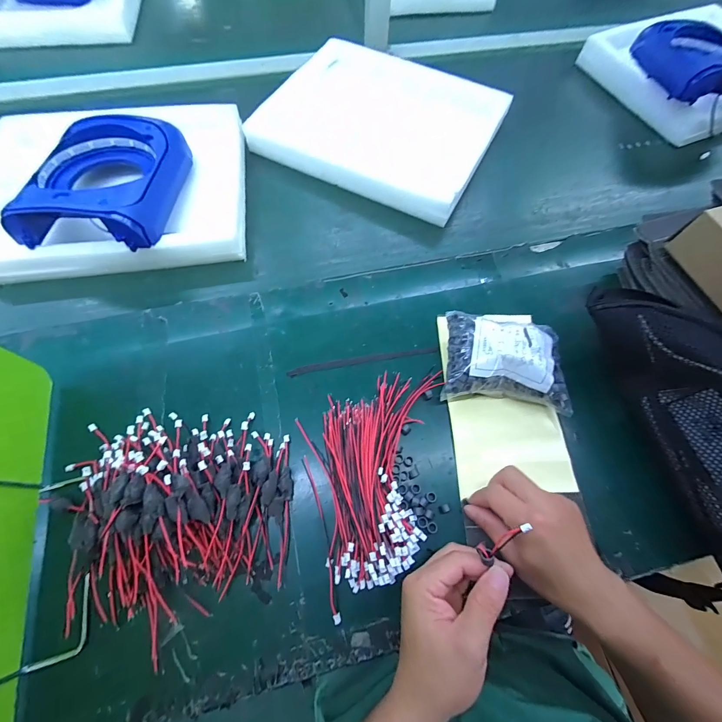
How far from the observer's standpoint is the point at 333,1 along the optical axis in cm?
89.5

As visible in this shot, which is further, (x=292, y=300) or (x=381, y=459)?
(x=292, y=300)

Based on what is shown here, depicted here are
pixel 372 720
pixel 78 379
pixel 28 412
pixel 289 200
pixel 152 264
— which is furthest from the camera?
pixel 289 200

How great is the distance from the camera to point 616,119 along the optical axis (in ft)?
1.976

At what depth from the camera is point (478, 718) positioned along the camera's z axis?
274 millimetres

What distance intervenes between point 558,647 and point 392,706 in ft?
0.732

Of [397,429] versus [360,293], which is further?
[360,293]

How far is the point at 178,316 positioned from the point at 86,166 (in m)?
0.248

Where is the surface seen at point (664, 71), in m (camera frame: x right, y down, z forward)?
(0.500, -0.478, 0.546)

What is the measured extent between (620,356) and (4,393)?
2.036 feet

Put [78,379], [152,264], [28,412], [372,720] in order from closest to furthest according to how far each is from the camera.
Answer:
1. [372,720]
2. [28,412]
3. [78,379]
4. [152,264]

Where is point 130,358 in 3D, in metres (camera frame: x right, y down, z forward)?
(-0.273, -0.003, 0.391)

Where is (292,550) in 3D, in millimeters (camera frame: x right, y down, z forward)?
(-65, 179, 314)

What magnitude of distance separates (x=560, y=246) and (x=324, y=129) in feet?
1.368

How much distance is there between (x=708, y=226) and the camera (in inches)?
13.26

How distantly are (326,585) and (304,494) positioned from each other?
0.081 m

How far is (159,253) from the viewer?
1.409ft

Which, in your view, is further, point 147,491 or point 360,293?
point 360,293

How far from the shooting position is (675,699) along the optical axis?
24.5cm

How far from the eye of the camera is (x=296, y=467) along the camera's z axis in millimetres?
347

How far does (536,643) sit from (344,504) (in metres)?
0.257

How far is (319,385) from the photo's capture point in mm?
387

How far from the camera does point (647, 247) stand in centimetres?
40.9
